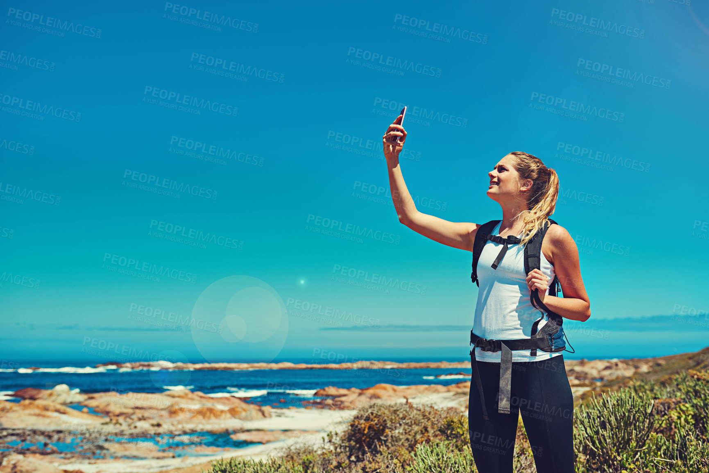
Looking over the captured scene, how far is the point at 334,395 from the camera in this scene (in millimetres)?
25953

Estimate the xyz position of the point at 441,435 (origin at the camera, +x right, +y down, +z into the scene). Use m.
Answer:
(1.16, 2.65, 5.08)

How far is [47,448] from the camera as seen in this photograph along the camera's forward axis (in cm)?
1587

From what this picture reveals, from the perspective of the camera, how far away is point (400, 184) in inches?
73.1

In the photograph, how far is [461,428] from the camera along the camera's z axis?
5.02 meters

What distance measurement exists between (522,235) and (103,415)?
27894 millimetres

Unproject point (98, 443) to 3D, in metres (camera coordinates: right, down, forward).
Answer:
(-10.95, 8.86, 16.33)

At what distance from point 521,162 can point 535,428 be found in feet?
3.76

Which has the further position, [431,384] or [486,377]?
[431,384]

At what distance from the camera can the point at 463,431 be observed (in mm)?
4977

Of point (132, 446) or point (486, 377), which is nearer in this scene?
point (486, 377)

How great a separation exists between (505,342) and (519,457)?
2.70 meters

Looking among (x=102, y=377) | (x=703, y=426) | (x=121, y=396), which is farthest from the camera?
(x=102, y=377)

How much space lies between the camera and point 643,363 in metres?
17.9

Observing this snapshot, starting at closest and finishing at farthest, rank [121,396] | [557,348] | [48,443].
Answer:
[557,348], [48,443], [121,396]

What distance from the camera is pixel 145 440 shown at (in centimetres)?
1659

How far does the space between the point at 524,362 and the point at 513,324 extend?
15 cm

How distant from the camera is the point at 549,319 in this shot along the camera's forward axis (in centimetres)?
154

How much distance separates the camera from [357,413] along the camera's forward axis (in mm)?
5402

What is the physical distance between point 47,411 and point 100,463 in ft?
38.3

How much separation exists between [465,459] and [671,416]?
2.68 m

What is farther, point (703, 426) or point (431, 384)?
point (431, 384)

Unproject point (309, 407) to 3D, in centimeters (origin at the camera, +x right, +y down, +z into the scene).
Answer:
(-275, 1035, 2309)
